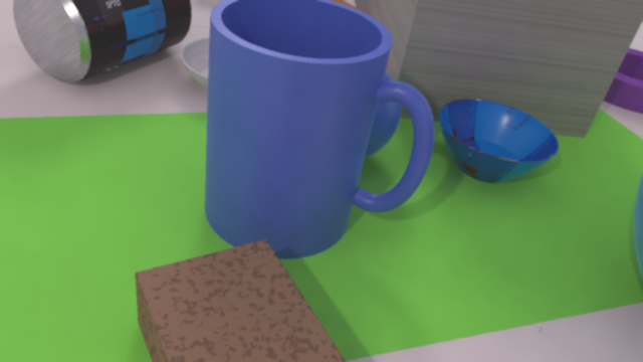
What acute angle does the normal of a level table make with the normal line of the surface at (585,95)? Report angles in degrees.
90
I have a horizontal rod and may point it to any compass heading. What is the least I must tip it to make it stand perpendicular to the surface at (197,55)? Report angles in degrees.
38
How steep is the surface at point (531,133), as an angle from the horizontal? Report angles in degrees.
62
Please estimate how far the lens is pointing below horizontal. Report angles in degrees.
35
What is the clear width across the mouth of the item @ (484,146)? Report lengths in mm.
79
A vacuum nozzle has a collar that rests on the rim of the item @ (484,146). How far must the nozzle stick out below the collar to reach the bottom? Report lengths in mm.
25
